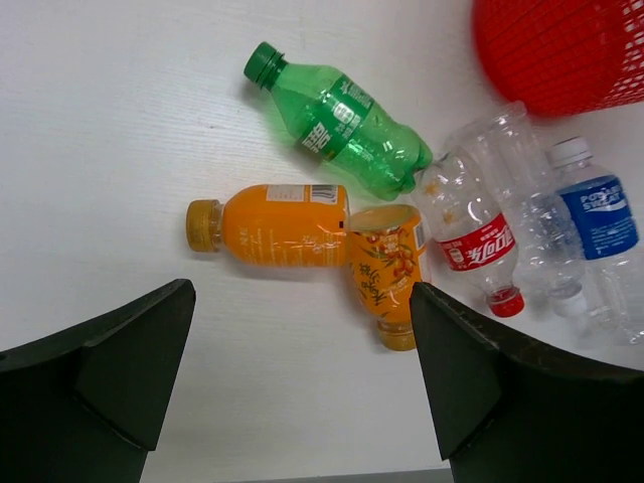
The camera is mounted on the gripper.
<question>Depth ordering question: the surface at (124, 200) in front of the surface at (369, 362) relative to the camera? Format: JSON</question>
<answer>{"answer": true}</answer>
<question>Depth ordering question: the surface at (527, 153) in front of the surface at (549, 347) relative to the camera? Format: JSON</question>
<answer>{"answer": false}</answer>
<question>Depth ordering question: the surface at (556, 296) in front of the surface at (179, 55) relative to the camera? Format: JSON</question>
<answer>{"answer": false}</answer>
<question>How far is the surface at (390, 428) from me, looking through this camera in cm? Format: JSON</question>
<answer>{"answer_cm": 36.8}</answer>
